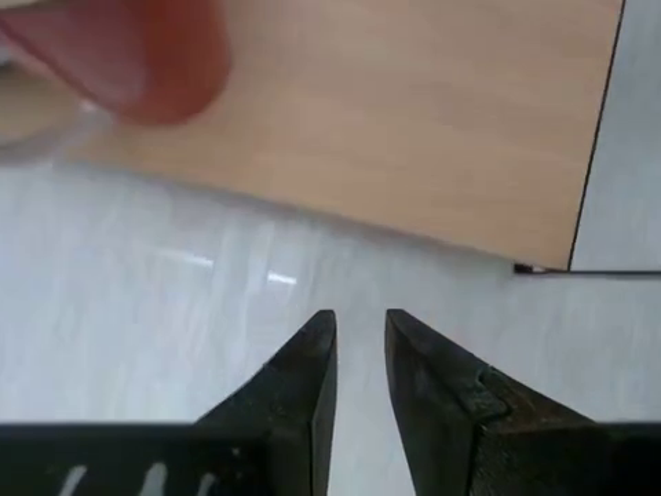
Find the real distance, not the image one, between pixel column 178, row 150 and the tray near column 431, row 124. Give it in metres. They're about 0.133 m apart.
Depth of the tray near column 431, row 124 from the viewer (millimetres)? Depth: 235 mm.
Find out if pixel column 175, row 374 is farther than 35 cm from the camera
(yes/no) no
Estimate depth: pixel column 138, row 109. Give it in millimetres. Depth: 204 mm.
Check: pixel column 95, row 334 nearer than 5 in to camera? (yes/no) no
